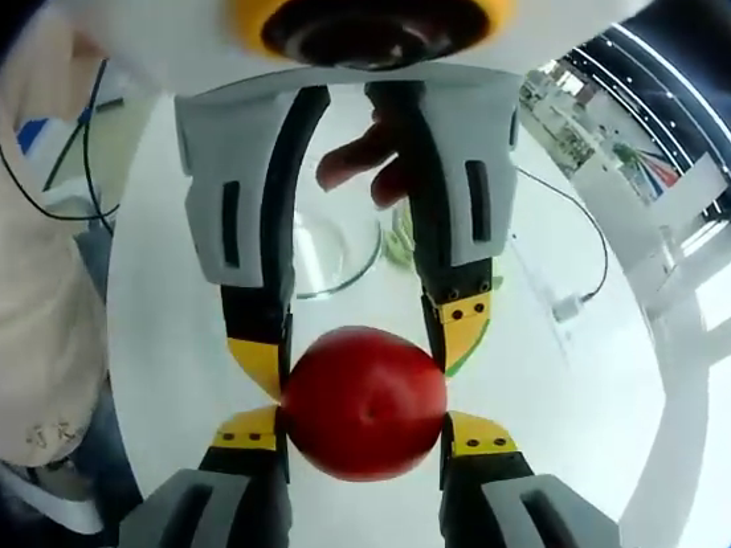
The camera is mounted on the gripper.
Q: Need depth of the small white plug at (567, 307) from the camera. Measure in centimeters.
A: 36.9 cm
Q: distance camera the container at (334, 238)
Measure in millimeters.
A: 322 mm
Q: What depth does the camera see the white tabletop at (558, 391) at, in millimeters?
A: 318 mm
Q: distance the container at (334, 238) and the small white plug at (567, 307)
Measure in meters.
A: 0.379 m
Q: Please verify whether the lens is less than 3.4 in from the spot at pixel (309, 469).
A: no
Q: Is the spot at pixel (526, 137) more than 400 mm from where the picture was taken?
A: yes
